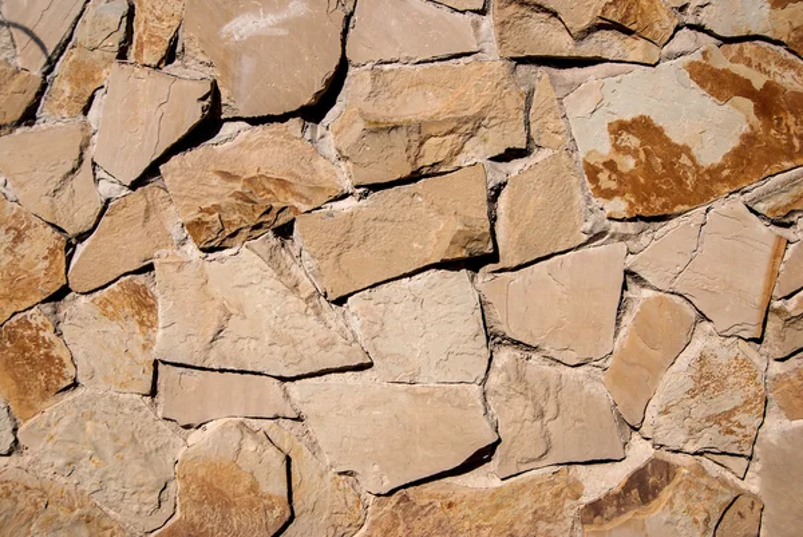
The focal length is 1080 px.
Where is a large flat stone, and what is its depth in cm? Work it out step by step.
Location: (249, 315)
Opposite edges: (158, 293), (370, 360)
Apparent span = √((370 - 158)² + (360 - 293)²) = 222 px
Actual span ≈ 35.2 cm
Depth = focal length × actual span / apparent span = 1080 × 35.2 / 222 = 171.2 cm
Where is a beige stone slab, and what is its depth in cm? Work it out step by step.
Location: (395, 427)
Opposite edges: (307, 419), (494, 435)
Apparent span = √((494 - 307)² + (435 - 419)²) = 188 px
Actual span ≈ 29.8 cm
Depth = focal length × actual span / apparent span = 1080 × 29.8 / 188 = 171.2 cm
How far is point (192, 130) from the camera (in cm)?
170.6
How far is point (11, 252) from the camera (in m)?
1.78
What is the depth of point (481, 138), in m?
1.66
